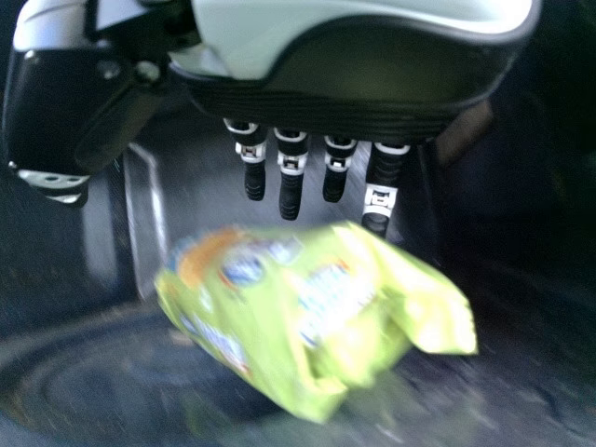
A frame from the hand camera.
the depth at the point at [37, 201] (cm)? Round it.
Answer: Roughly 21 cm.
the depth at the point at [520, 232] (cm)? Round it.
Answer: Roughly 11 cm.
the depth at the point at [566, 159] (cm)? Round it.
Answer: Roughly 7 cm.
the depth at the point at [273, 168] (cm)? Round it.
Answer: Roughly 34 cm.
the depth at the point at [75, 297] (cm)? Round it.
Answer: Roughly 23 cm.
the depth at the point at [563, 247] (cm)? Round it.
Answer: Roughly 8 cm.
